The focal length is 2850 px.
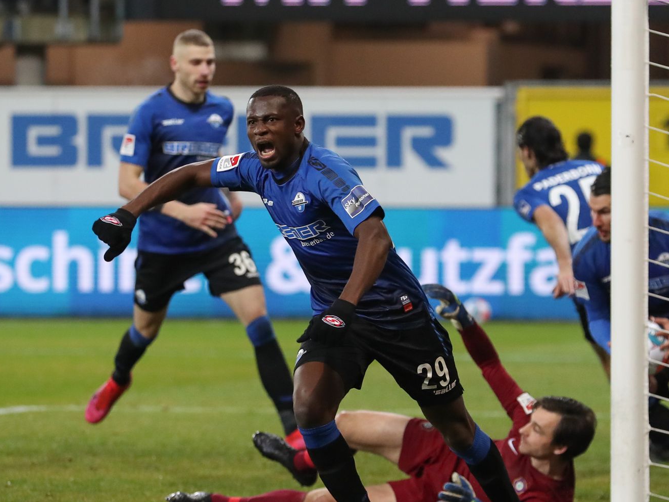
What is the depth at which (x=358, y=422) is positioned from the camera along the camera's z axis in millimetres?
13495

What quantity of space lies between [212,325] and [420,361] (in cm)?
2484

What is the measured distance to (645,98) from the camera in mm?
12504

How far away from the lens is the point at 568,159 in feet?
55.9

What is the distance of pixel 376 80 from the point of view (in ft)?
174

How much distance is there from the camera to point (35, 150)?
128ft

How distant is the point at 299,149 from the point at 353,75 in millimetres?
42674

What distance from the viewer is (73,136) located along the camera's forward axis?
38.6 m

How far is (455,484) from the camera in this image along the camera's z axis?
12.5 meters

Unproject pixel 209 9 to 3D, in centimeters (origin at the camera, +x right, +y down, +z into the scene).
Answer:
(-161, -312, 3684)

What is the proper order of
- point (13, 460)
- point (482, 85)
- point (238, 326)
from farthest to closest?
1. point (482, 85)
2. point (238, 326)
3. point (13, 460)

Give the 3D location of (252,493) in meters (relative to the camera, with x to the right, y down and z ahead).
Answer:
(-0.41, 1.23, 14.44)

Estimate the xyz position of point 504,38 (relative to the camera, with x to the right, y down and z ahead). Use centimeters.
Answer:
(337, -419, 5619)

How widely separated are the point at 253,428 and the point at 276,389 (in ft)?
9.81

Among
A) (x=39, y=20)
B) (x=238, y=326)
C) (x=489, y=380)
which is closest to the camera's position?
(x=489, y=380)

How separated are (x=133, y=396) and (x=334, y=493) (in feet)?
40.1

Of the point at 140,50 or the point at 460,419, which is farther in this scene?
the point at 140,50

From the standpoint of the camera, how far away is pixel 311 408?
33.8ft

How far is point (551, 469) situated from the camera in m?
12.9

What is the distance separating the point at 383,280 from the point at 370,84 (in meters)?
42.5

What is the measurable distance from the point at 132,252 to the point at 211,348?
229 inches

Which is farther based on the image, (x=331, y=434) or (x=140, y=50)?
(x=140, y=50)
